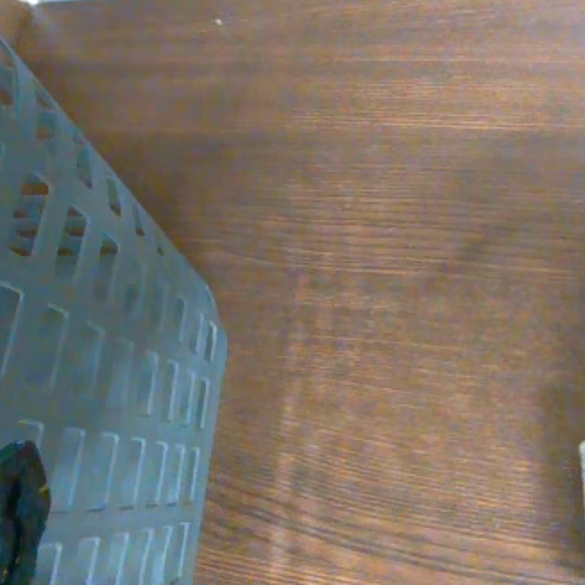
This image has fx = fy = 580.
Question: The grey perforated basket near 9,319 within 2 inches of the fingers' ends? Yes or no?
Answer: No.

